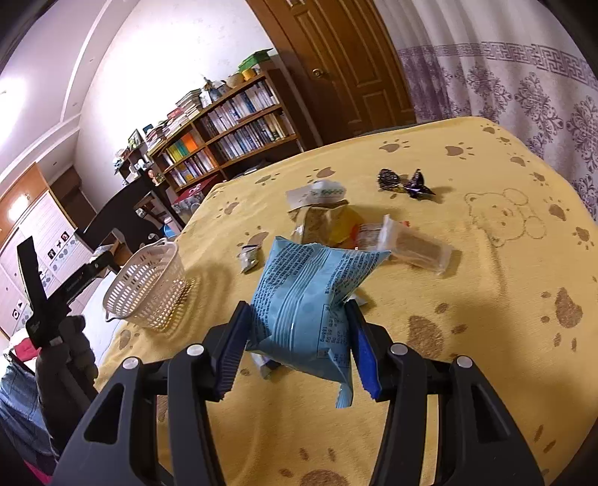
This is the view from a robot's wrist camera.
Q: depth of the pale blue crinkled packet at x=302, y=291
Measure in cm.
A: about 10.3 centimetres
Q: What's the camera depth reading for the point at x=478, y=201 in cm?
A: about 22.4 centimetres
Q: Looking at this photo, what's the depth of the point at x=279, y=149 in cm?
A: about 179.1 centimetres
